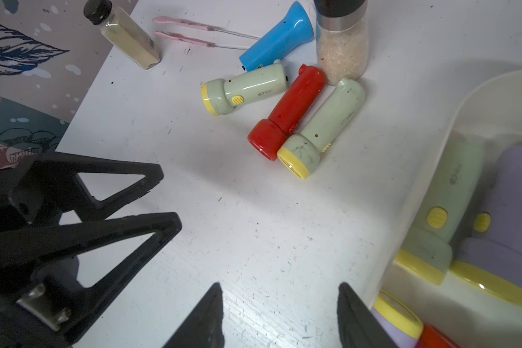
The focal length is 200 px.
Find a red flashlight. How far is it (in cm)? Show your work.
Location: (268, 135)
Edges: (259, 151), (315, 67)
Apparent span = sqrt((315 - 259)**2 + (151 - 67)**2) = 101 px
Real span ~ 12.2 cm
Depth = focal length * real span / apparent span = 200 * 12.2 / 101 = 24.2 cm
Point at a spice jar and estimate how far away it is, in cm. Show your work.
Location: (342, 44)
Edges: (316, 43), (368, 41)
Apparent span = sqrt((368 - 316)**2 + (43 - 41)**2) = 52 px
Real span ~ 5.9 cm
Depth = focal length * real span / apparent span = 200 * 5.9 / 52 = 22.7 cm
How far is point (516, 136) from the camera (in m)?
0.195
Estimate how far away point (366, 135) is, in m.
0.249
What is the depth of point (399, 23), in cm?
26.9
